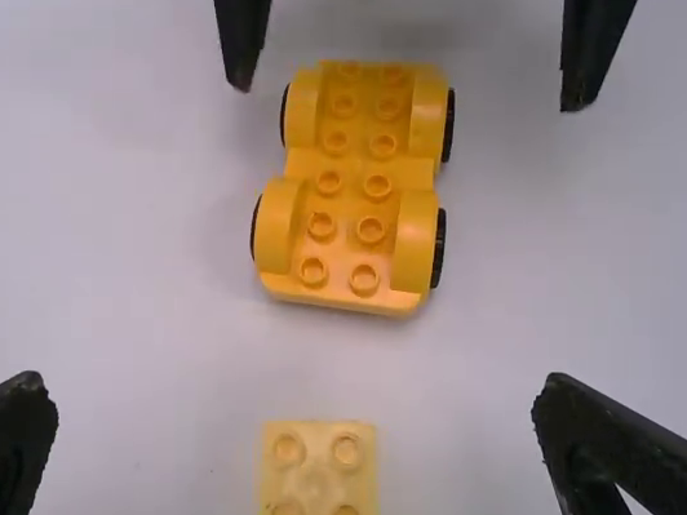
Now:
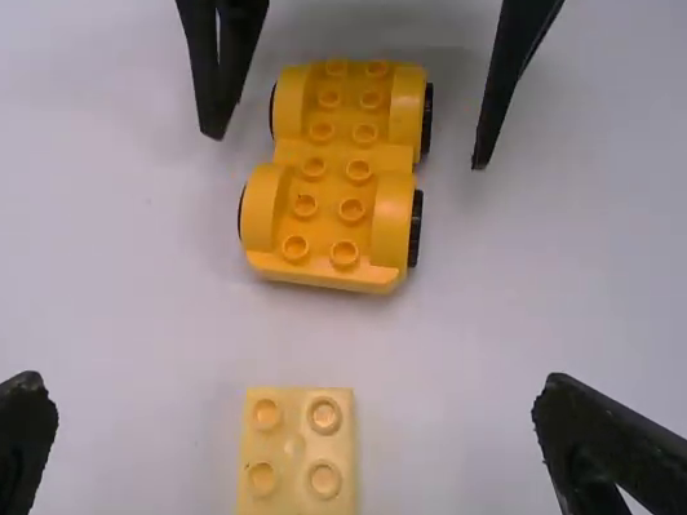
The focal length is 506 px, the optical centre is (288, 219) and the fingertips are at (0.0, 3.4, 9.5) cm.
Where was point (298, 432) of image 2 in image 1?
[320, 469]
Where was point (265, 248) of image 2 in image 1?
[280, 270]
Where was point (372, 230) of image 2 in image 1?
[394, 253]
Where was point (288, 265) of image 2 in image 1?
[304, 288]
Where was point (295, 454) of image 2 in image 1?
[316, 493]
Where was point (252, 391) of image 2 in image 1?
[270, 426]
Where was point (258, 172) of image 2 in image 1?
[272, 187]
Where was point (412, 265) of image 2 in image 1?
[434, 286]
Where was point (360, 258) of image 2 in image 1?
[381, 283]
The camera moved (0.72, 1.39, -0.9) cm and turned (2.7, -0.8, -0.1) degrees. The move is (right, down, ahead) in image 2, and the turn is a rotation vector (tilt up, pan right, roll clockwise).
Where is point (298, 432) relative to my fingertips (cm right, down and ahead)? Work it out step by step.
Same point in image 1: (320, 469)
Lens distortion: small
With the camera's turn undone = (320, 469) rotated by (-2.7, 0.8, 0.1) degrees = (328, 500)
Disparity in y = 500 − 432 = 68 px
Pixels from centre = 500 − 219 = 281 px
Depth = (focal length × move down − pixels from centre × move ahead) / disparity = (506 × 1.39 − 281 × (-0.9)) / 68 = (703.34 − (-252.9)) / 68 = 956.24 / 68 = 14.1 cm
Right of the camera = (x − centre x) × depth / focal length = (298 − 288) × 14.1 / 506 = 0.3 cm
Down from the camera = (y − centre y) × depth / focal length = (432 − 219) × 14.1 / 506 = 5.9 cm
From the fingertips = (right, down, depth) − fingertips = (0.3, 5.9, 14.1) − (0.0, 3.4, 9.5) = (0.3, 2.5, 4.6) cm
Between the fingers? no
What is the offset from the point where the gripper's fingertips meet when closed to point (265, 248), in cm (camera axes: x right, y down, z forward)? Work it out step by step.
Same point in image 1: (280, 270)
Lens distortion: small
With the camera's turn undone = (280, 270) rotated by (-2.7, 0.8, 0.1) degrees = (287, 294)
Disparity in y = 294 − 248 = 46 px
Pixels from centre = 294 − 219 = 75 px
Depth = (focal length × move down − pixels from centre × move ahead) / disparity = (506 × 1.39 − 75 × (-0.9)) / 46 = (703.34 − (-67.5)) / 46 = 770.84 / 46 = 16.8 cm
Right of the camera = (x − centre x) × depth / focal length = (265 − 288) × 16.8 / 506 = -0.8 cm
Down from the camera = (y − centre y) × depth / focal length = (248 − 219) × 16.8 / 506 = 1.0 cm
From the fingertips = (right, down, depth) − fingertips = (-0.8, 1.0, 16.8) − (0.0, 3.4, 9.5) = (-0.8, -2.4, 7.3) cm
Between the fingers? no
